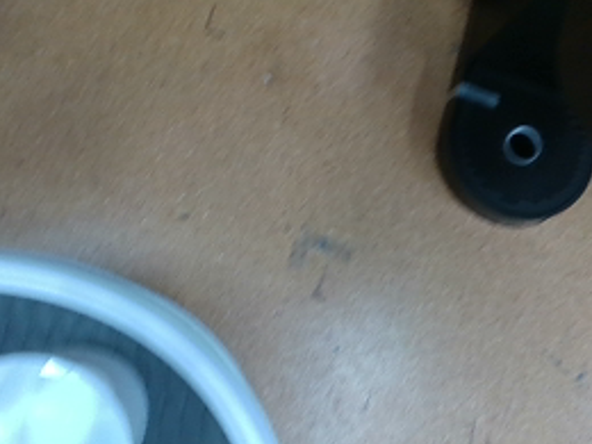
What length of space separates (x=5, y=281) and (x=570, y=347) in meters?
0.41

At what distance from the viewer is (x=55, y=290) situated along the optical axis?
1.052 ft

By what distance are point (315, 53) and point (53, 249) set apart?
0.796ft

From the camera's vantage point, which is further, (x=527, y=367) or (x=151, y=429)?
(x=527, y=367)

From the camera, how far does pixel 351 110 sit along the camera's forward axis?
1.777ft

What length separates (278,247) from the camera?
521 mm

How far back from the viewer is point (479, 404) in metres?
0.52

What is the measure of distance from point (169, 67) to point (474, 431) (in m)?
0.36

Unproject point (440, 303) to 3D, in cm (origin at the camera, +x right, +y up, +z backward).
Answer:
(11.1, -6.3, -53.0)

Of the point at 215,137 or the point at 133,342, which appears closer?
the point at 133,342

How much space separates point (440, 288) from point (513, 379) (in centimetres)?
9.0

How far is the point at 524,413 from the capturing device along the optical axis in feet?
1.73

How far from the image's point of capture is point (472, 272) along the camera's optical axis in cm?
53.7

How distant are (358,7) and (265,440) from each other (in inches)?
14.19

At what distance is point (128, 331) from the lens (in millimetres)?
323

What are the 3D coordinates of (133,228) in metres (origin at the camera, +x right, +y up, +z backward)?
(-0.117, -0.005, -0.510)

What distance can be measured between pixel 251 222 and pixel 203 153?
0.06 meters

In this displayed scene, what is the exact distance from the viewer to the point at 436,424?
1.701ft

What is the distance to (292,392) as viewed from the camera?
1.670 feet

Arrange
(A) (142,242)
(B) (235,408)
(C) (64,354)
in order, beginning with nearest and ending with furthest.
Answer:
(C) (64,354)
(B) (235,408)
(A) (142,242)

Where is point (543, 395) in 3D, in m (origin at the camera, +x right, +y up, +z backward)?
(0.191, -0.134, -0.531)

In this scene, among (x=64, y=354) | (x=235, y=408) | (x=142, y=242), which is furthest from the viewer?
(x=142, y=242)

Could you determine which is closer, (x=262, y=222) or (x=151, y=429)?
(x=151, y=429)
